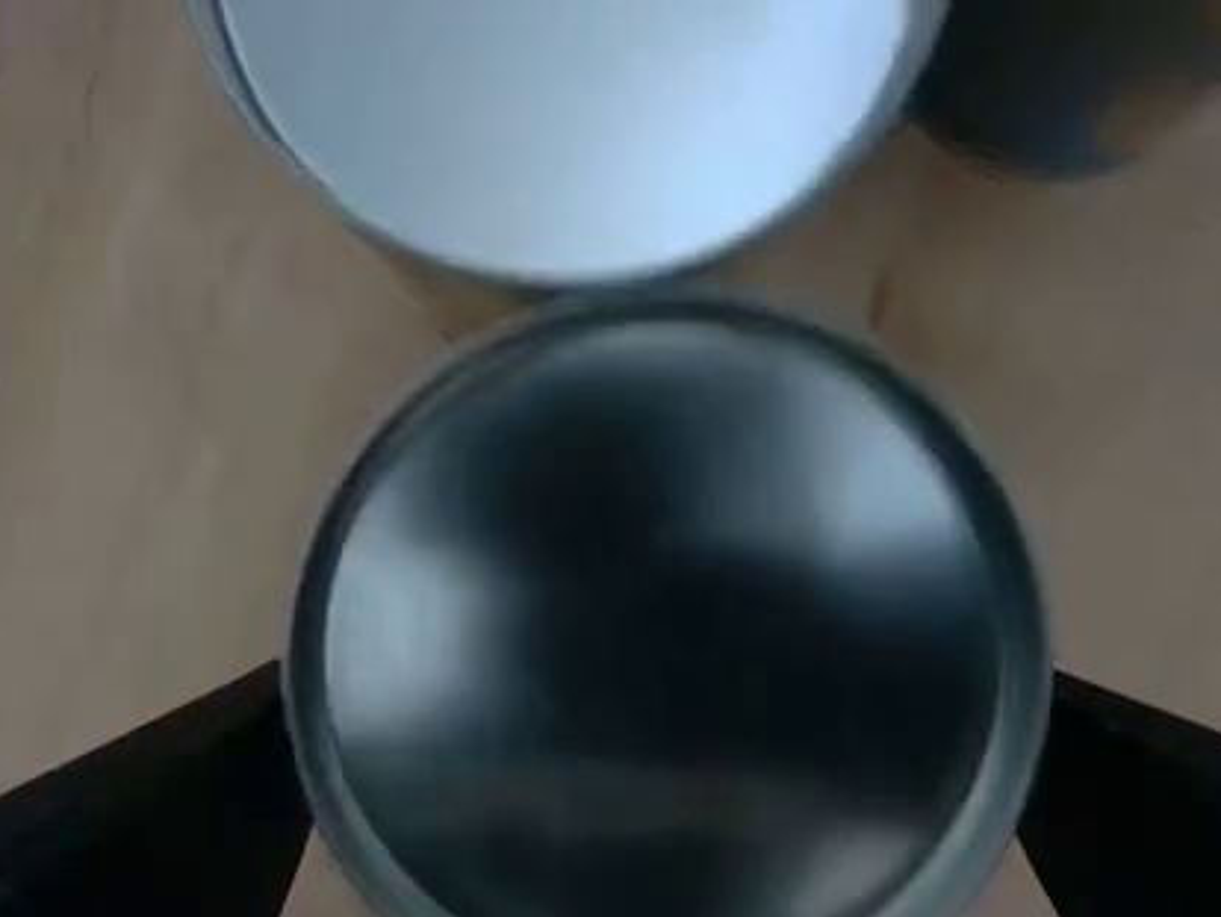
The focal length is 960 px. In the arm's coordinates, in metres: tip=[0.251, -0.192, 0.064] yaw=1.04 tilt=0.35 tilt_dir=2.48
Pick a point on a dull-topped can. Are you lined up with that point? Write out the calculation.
Dull-topped can: at (668, 664)
Spot straight below the gripper: (672, 706)
Offset right in the image ≈ -0.005 m
Offset up in the image ≈ 0.009 m
Image right, in the arm's axes = (cos(yaw), sin(yaw)) = (cos(1.04), sin(1.04)) = (0.506, 0.862)
Image up, in the arm's axes = (-sin(yaw), cos(yaw)) = (-0.862, 0.506)
Move = offset right * image right + offset up * image up = -0.005 * (0.506, 0.862) + 0.009 * (-0.862, 0.506) = (-0.010, 0.000) m
New position = tip + move = (0.251, -0.192) + (-0.010, 0.000) = (0.241, -0.192) m
Length of the move = sqrt((-0.010)^2 + 0.000^2) = 0.010 m
Lined up (within 0.02 m)? 0.010 < 0.02, so yes
